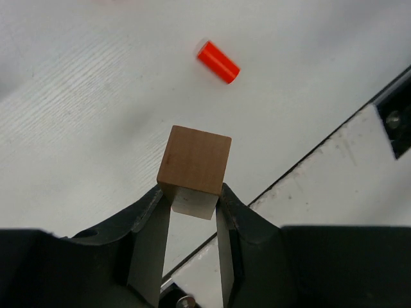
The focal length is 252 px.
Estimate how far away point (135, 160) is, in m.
0.303
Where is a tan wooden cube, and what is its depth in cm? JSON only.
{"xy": [195, 157], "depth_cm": 10.1}
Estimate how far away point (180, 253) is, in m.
0.350
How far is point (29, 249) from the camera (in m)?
0.035
